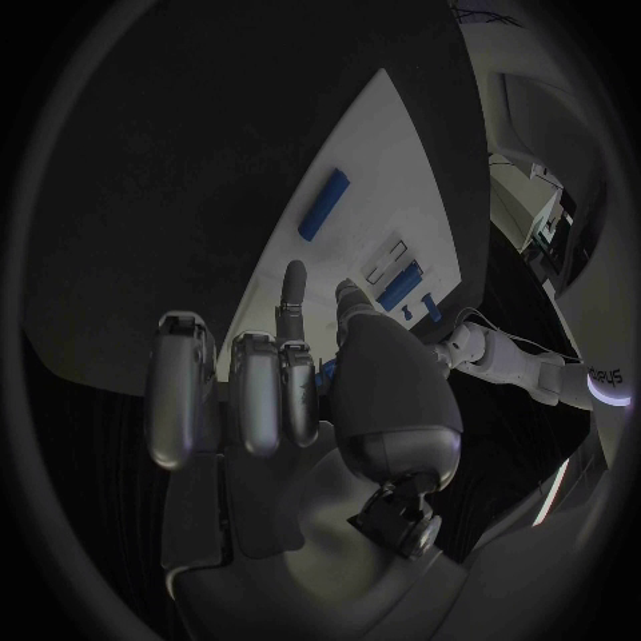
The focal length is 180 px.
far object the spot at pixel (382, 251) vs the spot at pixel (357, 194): the spot at pixel (382, 251)
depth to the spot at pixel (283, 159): 10.7 centimeters
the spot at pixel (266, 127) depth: 8.9 centimeters
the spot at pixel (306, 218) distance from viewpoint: 13.2 centimeters
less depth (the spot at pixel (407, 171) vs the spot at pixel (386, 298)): the spot at pixel (407, 171)
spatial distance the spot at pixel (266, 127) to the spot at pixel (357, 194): 8.4 centimeters
